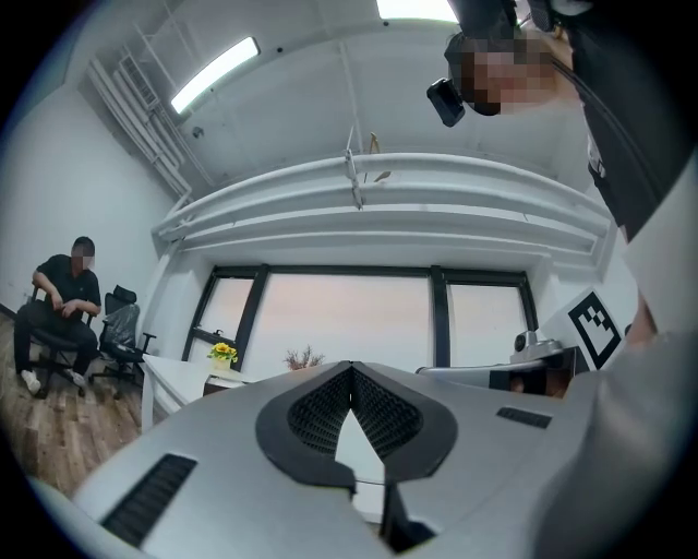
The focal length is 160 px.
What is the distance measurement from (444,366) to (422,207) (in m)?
1.158

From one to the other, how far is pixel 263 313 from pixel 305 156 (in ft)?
6.661

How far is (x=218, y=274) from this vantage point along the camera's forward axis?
1807mm

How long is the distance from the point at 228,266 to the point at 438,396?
2.385m

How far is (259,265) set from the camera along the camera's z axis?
5.619 feet

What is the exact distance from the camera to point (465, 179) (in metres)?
1.142

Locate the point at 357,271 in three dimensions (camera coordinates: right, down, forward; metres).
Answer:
(0.064, -0.081, 1.469)

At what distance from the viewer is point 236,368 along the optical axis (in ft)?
4.086

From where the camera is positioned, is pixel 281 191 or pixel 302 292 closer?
pixel 281 191

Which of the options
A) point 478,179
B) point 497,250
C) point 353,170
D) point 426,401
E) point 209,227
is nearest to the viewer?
point 426,401

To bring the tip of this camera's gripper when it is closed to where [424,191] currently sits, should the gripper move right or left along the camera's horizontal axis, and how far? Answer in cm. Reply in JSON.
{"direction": "right", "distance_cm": 47.7}

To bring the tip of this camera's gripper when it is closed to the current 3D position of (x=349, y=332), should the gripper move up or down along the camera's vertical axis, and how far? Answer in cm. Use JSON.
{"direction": "down", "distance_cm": 36.4}

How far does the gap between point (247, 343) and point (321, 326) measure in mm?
792

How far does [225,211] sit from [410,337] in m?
1.982

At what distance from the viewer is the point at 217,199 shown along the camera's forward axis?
1.122 m

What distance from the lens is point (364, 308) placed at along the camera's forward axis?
4.423ft

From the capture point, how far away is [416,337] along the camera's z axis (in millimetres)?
1160

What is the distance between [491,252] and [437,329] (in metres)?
0.729

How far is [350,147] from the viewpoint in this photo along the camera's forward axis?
1695 millimetres

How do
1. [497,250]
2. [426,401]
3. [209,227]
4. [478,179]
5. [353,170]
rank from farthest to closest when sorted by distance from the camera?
[209,227] → [478,179] → [497,250] → [353,170] → [426,401]

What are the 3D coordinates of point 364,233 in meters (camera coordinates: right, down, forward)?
(0.118, -0.377, 1.280)

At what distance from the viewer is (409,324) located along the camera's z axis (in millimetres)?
1214

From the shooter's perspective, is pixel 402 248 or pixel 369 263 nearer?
pixel 402 248

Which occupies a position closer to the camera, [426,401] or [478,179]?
[426,401]

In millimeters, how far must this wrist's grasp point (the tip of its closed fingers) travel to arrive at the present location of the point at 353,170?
1012

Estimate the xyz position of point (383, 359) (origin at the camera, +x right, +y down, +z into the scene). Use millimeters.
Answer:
(247, 589, 1141)

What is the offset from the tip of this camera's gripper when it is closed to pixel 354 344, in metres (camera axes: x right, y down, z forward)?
(0.031, 0.446, 1.125)
